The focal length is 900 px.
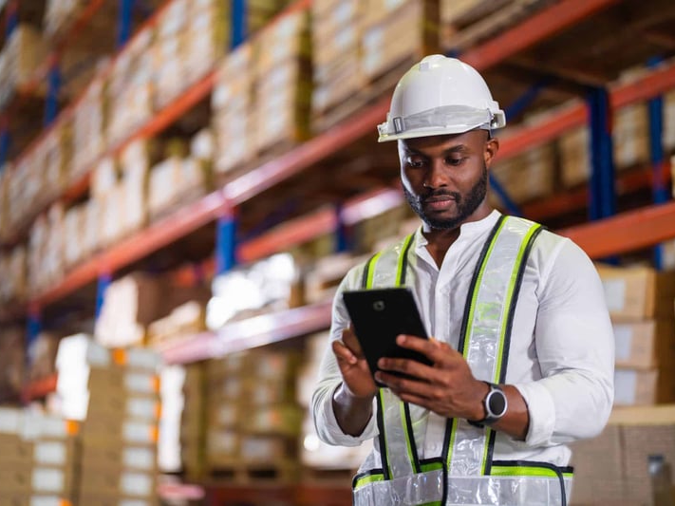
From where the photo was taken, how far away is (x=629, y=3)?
12.5ft

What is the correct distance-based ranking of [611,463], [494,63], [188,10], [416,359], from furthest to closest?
[188,10] → [494,63] → [611,463] → [416,359]

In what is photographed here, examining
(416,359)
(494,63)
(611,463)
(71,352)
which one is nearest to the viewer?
(416,359)

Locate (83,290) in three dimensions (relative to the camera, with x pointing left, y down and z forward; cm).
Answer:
(268, 39, 950)

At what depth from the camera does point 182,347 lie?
21.3 ft

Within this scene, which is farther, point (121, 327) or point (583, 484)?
point (121, 327)

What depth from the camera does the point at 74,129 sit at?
944 centimetres

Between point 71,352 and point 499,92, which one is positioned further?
point 71,352

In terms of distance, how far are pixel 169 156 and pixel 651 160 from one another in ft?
13.3

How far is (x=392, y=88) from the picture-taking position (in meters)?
4.65

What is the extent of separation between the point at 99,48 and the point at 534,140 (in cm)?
699

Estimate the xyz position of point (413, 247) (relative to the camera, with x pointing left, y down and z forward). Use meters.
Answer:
(-0.15, -0.01, 1.80)

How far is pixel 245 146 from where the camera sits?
5967 mm

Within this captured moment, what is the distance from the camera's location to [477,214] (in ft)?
5.65

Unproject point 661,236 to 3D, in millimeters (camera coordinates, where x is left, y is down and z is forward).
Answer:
(-1173, -58, 3278)

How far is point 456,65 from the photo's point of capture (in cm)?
183

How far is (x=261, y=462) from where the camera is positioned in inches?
232

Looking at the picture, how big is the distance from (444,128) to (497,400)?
532mm

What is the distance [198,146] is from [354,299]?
555cm

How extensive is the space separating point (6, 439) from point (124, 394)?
826mm

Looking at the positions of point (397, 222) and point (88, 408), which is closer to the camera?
point (88, 408)

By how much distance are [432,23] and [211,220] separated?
2934 mm

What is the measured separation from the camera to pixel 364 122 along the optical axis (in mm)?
4836
